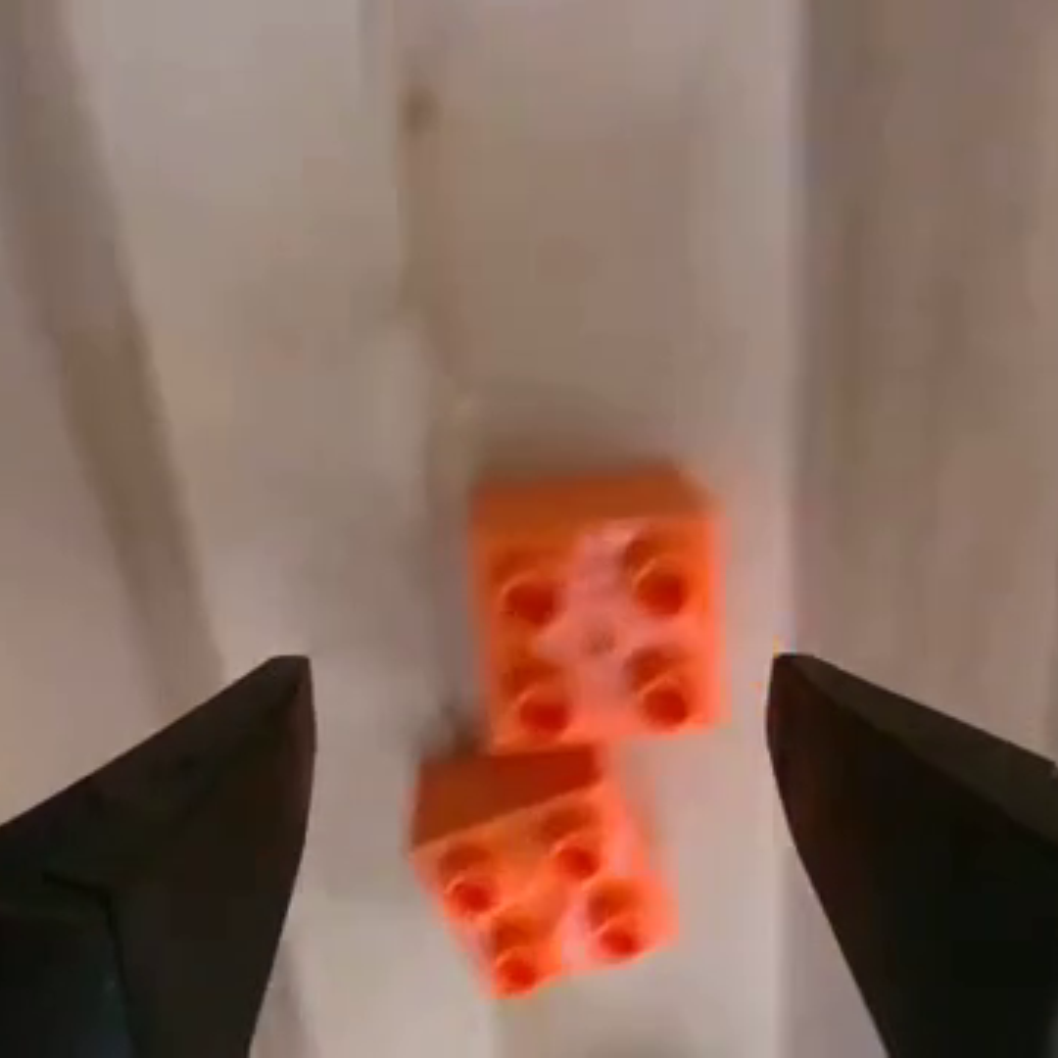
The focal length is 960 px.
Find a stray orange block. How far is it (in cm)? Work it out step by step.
Pixel: (592, 545)
Opposite edges: (584, 481), (612, 738)
Span in the image = √((612 - 584)² + (738 - 481)²) = 259 px
True span ≈ 3.5 cm
Distance = focal length · true span / span in the image = 960 · 3.5 / 259 = 13.0 cm
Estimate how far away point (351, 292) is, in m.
0.13
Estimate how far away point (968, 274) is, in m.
0.12
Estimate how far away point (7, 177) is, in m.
0.12
